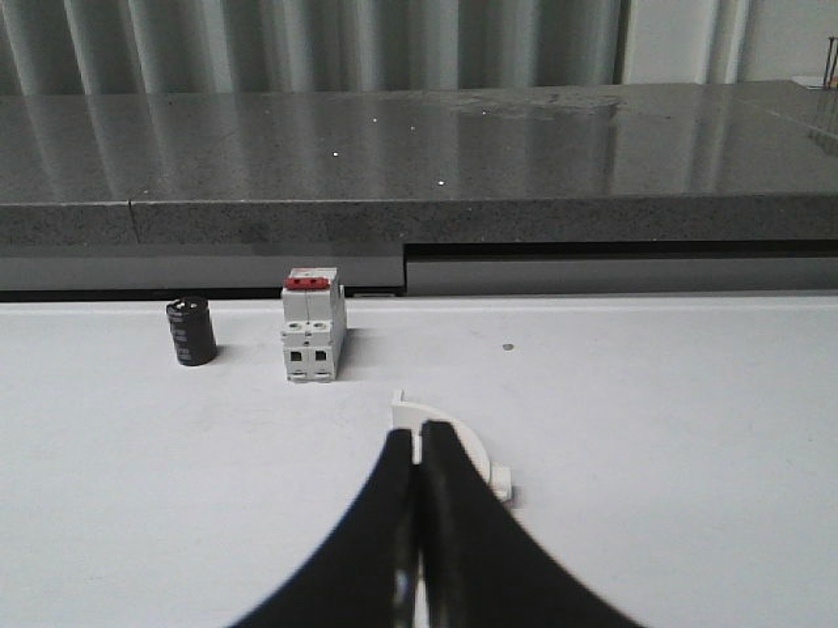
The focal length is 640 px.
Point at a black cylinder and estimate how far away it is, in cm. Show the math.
Pixel: (190, 323)
Edges: (184, 297), (198, 363)
Size in the image = sqrt((198 - 184)**2 + (363 - 297)**2) = 67 px
Actual size ~ 5.2 cm
Distance = focal length * actual size / size in the image = 640 * 5.2 / 67 = 49.7 cm
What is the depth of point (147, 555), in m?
0.333
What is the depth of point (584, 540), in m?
0.334
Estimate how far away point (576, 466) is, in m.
0.384
